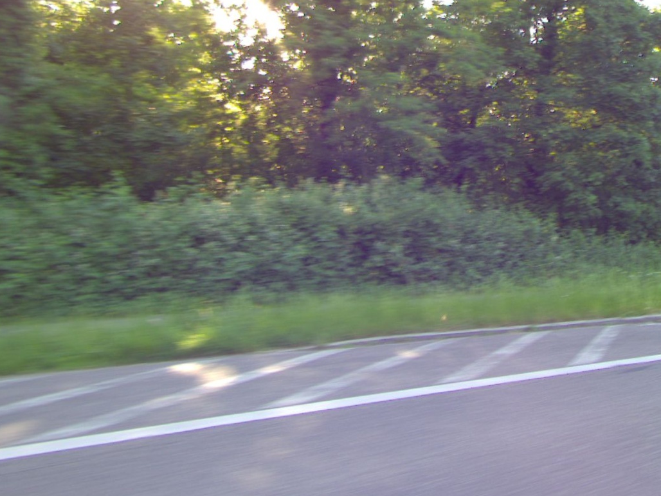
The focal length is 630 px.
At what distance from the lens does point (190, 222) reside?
13.3 metres

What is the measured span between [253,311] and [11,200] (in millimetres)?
7638

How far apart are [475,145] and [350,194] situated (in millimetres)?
8581

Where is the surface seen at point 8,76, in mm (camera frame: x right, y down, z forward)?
(-7260, -3745, 14956)

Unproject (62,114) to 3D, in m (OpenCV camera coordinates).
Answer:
(-7.66, -3.71, 18.90)

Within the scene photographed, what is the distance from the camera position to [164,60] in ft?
65.1

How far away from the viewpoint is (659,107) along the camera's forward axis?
2104 centimetres

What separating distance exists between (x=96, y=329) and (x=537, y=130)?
16465 millimetres

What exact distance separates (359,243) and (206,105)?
33.5ft

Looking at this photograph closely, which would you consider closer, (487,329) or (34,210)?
(487,329)

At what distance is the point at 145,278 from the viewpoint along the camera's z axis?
12316mm

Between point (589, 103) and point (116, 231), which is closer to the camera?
point (116, 231)

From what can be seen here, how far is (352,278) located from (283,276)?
177 cm

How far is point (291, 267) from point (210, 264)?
1.57m

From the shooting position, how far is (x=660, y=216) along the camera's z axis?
2195 cm

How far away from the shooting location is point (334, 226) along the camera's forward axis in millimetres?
14766

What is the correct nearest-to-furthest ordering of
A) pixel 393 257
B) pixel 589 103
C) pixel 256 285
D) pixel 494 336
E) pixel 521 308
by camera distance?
pixel 494 336, pixel 521 308, pixel 256 285, pixel 393 257, pixel 589 103

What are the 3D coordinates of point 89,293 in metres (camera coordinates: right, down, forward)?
(-4.17, 0.75, 11.62)

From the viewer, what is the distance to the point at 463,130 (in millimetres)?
23946

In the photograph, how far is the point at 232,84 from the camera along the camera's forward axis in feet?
73.7

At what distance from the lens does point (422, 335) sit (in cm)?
937

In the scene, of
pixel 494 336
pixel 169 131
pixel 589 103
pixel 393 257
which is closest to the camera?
pixel 494 336

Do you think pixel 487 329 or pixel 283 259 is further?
pixel 283 259
